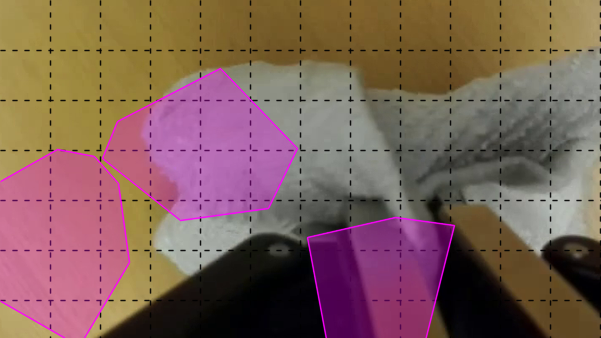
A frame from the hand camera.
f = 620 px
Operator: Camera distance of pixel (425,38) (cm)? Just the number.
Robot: 30.0
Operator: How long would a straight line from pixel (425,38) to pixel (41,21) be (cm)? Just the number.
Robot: 20.0
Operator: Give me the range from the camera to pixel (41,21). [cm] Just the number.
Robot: 31.8
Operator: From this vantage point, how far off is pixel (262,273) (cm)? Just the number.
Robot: 11.1
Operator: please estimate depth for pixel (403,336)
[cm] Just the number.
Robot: 9.0
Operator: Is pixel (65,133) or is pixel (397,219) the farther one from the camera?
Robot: pixel (65,133)
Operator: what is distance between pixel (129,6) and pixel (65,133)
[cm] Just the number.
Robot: 7.7
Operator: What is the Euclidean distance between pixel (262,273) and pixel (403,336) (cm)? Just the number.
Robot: 3.1
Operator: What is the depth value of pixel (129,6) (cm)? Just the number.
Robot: 31.2
